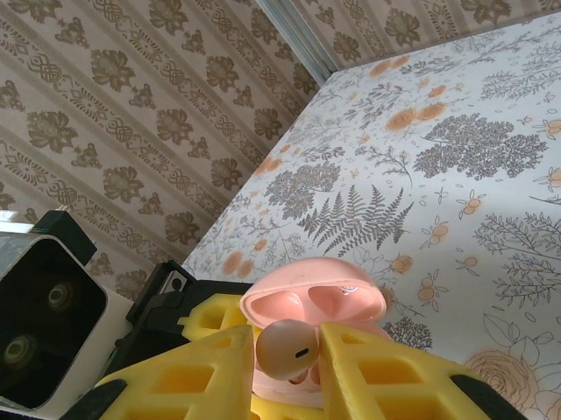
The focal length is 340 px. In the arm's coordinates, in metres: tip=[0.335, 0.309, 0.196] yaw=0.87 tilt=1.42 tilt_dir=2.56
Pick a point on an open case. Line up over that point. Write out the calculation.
Open case: at (316, 298)
Spot straight below the gripper: (287, 339)
Offset right in the picture ≈ 0.006 m
Offset up in the picture ≈ 0.014 m
Picture right, in the arm's axes = (cos(yaw), sin(yaw)) = (cos(0.87), sin(0.87)) = (0.645, 0.764)
Picture up, in the arm's axes = (-sin(yaw), cos(yaw)) = (-0.764, 0.645)
Move = offset right · picture right + offset up · picture up = 0.006 · (0.645, 0.764) + 0.014 · (-0.764, 0.645) = (-0.007, 0.014) m
Goal = tip + move = (0.335, 0.309) + (-0.007, 0.014) = (0.328, 0.323) m
Length of the move = √((-0.007)² + 0.014²) = 0.016 m
Lined up already (within 0.02 m)? 0.016 < 0.02, so yes
